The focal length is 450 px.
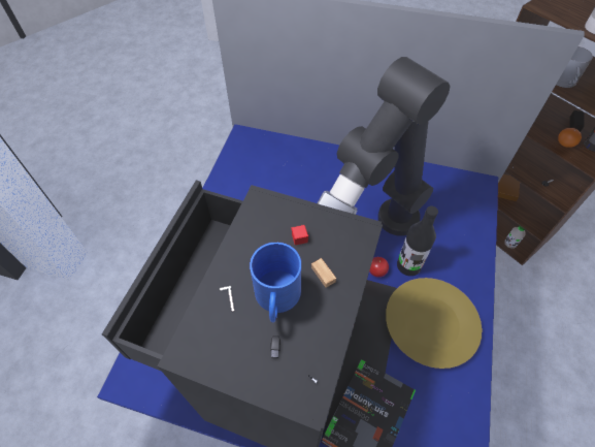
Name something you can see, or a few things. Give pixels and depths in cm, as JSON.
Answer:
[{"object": "plate", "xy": [433, 323], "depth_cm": 132.7}, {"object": "mug", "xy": [276, 272], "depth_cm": 87.3}, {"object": "book", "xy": [368, 418], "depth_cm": 116.2}, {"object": "block", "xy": [299, 234], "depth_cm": 89.1}]

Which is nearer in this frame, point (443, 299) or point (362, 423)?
point (362, 423)

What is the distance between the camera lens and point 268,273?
0.871m

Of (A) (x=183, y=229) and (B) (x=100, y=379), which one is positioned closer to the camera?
(A) (x=183, y=229)

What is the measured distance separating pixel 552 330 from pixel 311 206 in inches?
65.27

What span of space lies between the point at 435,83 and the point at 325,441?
873 millimetres

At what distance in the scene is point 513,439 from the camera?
6.038ft

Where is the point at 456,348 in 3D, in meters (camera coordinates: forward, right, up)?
(1.284, 0.440, -0.345)

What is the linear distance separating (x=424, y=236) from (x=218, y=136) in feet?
5.909

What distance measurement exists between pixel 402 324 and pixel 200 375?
723 mm

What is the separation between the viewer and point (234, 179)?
162.6cm

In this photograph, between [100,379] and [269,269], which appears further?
[100,379]

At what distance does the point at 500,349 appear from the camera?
2033 mm

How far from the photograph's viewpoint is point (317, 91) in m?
1.531

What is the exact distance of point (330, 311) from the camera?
0.834 m

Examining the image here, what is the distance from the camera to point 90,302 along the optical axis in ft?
7.028

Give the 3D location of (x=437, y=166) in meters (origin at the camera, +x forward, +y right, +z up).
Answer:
(1.657, 0.511, 0.209)

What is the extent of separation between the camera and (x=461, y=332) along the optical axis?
131.1 cm
